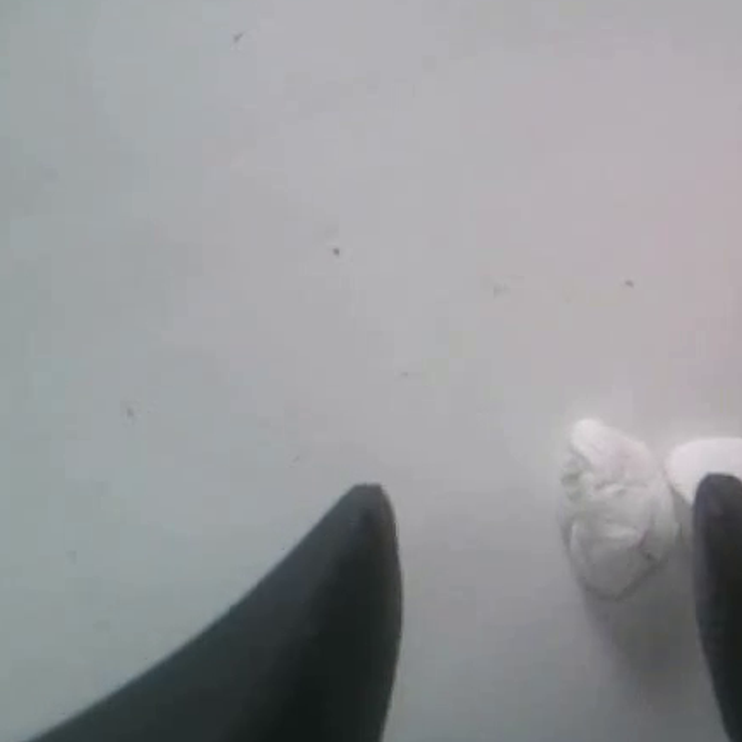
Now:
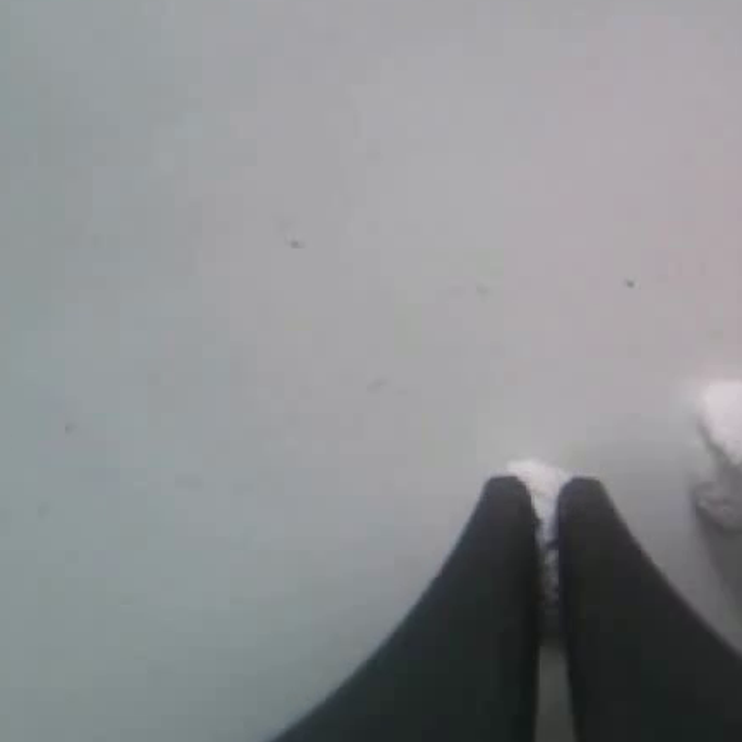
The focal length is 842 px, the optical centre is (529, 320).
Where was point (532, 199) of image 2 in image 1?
[539, 211]
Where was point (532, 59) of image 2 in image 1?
[535, 93]
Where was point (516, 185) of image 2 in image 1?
[526, 199]
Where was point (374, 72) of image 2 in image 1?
[402, 106]
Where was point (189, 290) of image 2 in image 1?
[245, 292]
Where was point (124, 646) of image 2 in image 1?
[184, 614]
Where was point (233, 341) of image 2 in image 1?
[283, 337]
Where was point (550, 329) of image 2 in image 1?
[560, 324]
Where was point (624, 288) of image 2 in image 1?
[623, 287]
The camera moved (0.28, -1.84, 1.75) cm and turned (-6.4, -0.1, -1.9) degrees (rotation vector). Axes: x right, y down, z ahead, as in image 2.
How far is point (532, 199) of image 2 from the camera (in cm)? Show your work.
In image 1: (539, 211)
Lens distortion: small
Corrected for the turn = (539, 211) rotated by (6.4, 0.1, 1.9) degrees = (546, 114)
Shift in y = 114 - 199 = -85 px
Pixels from centre = 114 - 320 = -206 px
Depth = (focal length × move down - pixels from centre × move ahead) / shift = (842 × (-1.84) - (-206) × 1.75) / (-85) = (-1549.28 - (-360.5)) / (-85) = -1188.78 / (-85) = 14.0 cm
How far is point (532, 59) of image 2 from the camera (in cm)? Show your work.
In image 1: (535, 93)
Lens distortion: small
Corrected for the turn = (535, 93) rotated by (6.4, 0.1, 1.9) degrees = (546, -11)
Shift in y = -11 - 59 = -70 px
Pixels from centre = -11 - 320 = -331 px
Depth = (focal length × move down - pixels from centre × move ahead) / shift = (842 × (-1.84) - (-331) × 1.75) / (-70) = (-1549.28 - (-579.25)) / (-70) = -970.03 / (-70) = 13.9 cm
